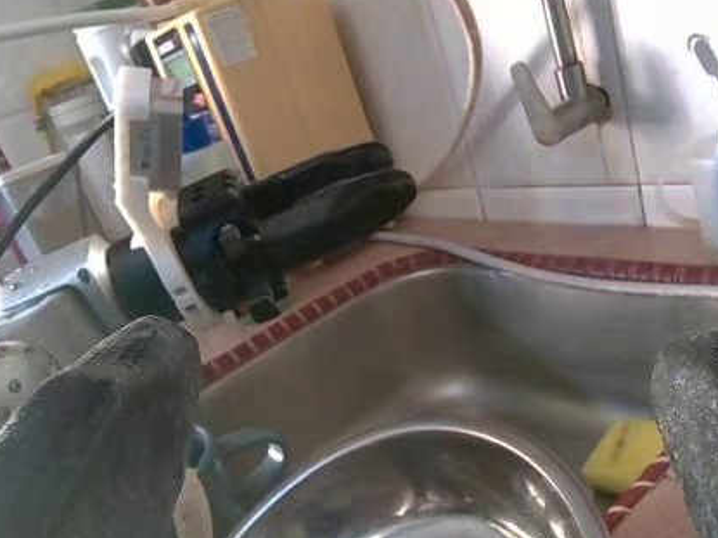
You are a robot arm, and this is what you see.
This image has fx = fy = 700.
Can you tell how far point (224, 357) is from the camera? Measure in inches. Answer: 25.2
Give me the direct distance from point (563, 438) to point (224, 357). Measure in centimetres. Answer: 31.8
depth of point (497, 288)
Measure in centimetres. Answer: 63.7
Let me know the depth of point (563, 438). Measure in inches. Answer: 24.0
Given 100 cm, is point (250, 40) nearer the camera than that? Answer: Yes
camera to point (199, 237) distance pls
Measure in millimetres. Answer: 298
